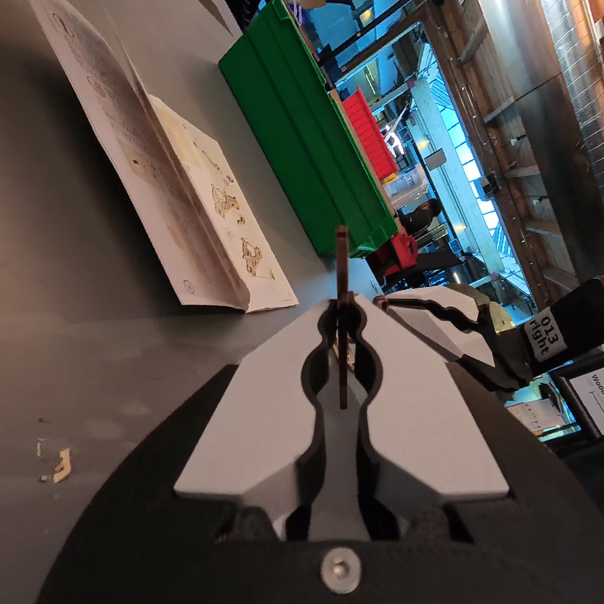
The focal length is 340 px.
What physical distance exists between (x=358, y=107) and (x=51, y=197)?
6.022 ft

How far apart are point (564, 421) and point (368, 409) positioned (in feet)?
13.611

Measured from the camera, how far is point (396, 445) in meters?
0.067

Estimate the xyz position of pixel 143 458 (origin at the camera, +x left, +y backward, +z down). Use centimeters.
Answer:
(3.1, -7.1, 3.2)

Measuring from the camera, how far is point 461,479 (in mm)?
59

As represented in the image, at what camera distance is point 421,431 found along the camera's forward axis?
70mm

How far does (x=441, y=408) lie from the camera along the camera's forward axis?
75mm

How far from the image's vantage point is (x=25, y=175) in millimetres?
150

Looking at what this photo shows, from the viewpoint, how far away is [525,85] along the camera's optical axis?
140.22 inches

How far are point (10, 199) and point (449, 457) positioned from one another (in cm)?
16.5

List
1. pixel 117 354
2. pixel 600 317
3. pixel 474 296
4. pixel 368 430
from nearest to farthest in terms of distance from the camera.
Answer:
pixel 368 430
pixel 117 354
pixel 600 317
pixel 474 296

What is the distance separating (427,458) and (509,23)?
4860 millimetres

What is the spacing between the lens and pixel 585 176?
350.5cm

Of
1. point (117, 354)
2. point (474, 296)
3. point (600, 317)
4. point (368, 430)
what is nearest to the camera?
point (368, 430)

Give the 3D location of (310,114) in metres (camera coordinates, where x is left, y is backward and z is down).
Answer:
(-0.016, -0.427, -0.218)

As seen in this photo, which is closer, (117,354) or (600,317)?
(117,354)

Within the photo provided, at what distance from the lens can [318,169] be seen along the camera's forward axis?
17.12 inches

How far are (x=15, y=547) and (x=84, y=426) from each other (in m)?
0.035

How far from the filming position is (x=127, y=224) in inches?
7.22

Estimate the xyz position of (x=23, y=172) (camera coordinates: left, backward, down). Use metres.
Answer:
(0.103, -0.150, -0.047)

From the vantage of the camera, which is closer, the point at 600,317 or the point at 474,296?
the point at 600,317

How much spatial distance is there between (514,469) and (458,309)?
0.674 feet
